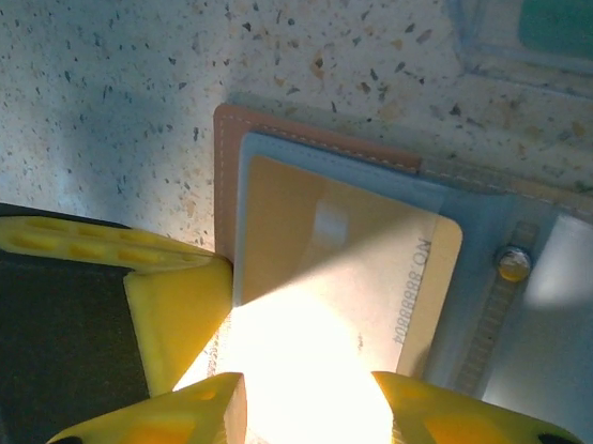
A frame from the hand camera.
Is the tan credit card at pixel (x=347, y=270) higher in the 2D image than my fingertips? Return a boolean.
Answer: true
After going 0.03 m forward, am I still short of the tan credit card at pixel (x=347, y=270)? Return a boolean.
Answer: false
